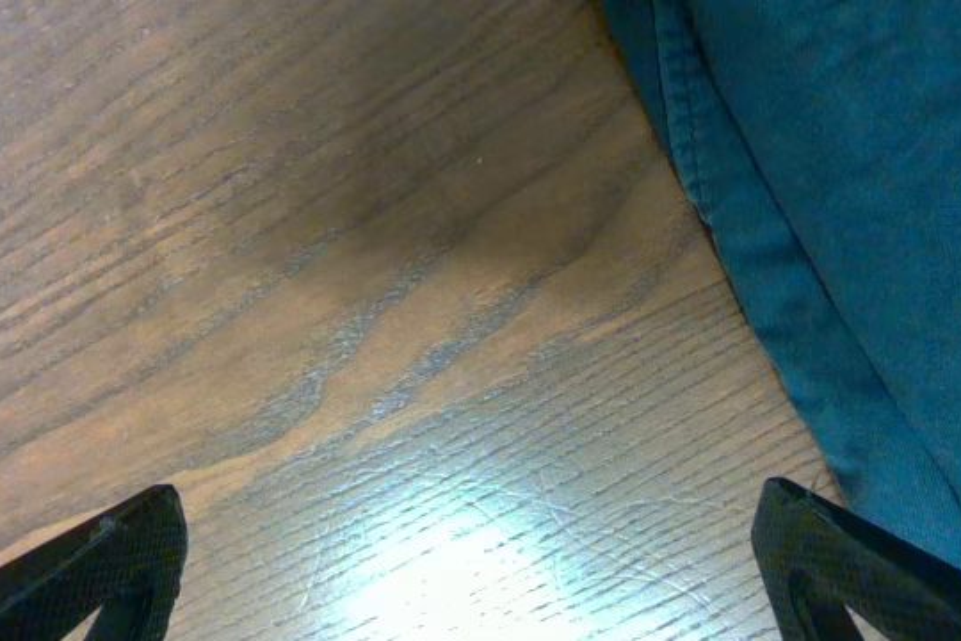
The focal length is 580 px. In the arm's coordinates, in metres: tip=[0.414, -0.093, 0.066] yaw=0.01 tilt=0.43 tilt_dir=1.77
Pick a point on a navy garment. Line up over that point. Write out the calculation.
Navy garment: pixel (844, 113)
Where the gripper would land: (488, 434)
Gap right in the picture ≈ 0.095 m
Gap up in the picture ≈ 0.090 m
Picture right, in the arm's axes = (cos(yaw), sin(yaw)) = (cos(0.01), sin(0.01)) = (1.000, 0.010)
Picture up, in the arm's axes = (-sin(yaw), cos(yaw)) = (-0.010, 1.000)
Move = gap right × picture right + gap up × picture up = 0.095 × (1.000, 0.010) + 0.090 × (-0.010, 1.000) = (0.094, 0.091) m
New position = tip + move = (0.414, -0.093) + (0.094, 0.091) = (0.508, -0.002) m
Length of the move = √(0.094² + 0.091²) = 0.131 m
Lined up to begin with (within 0.02 m)? 0.131 ≥ 0.02, so no
